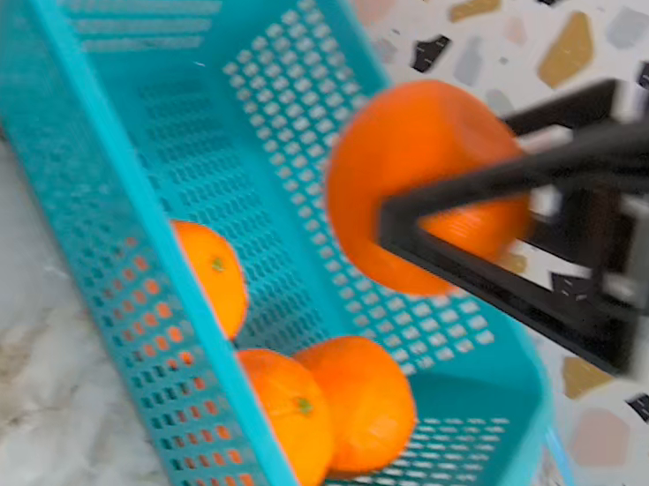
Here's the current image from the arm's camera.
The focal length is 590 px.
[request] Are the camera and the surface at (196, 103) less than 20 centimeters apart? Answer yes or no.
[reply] No
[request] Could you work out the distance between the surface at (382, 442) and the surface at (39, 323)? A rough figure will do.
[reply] 19 centimeters
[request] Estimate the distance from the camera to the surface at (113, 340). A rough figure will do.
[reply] 28 centimeters
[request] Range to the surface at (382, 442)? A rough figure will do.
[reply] 32 centimeters
